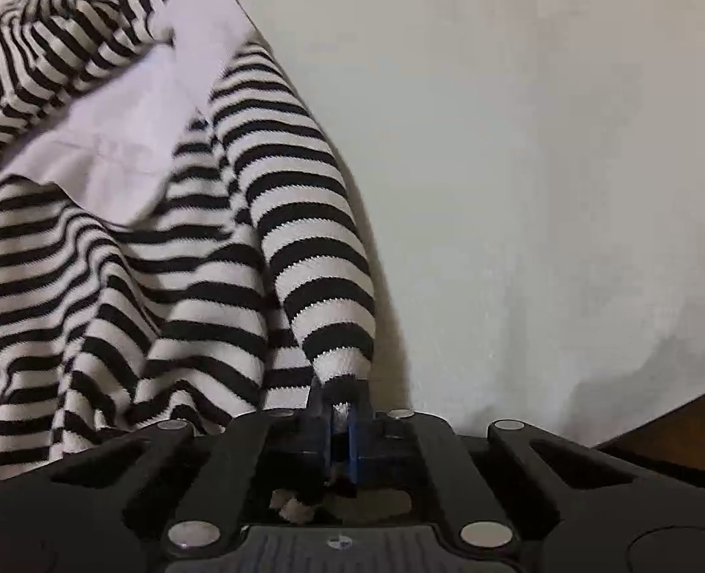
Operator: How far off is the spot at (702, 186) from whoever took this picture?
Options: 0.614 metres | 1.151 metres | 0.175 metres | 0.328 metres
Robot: 0.175 metres
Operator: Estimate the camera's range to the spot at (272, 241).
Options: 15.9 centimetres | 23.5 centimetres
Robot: 15.9 centimetres
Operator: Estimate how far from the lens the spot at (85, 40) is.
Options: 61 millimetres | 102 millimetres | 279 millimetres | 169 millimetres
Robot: 279 millimetres
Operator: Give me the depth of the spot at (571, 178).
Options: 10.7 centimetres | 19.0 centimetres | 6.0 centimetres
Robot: 19.0 centimetres
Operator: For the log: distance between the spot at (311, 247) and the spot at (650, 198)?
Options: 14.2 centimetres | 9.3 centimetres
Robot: 14.2 centimetres
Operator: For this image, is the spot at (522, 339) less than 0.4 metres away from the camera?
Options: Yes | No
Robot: Yes
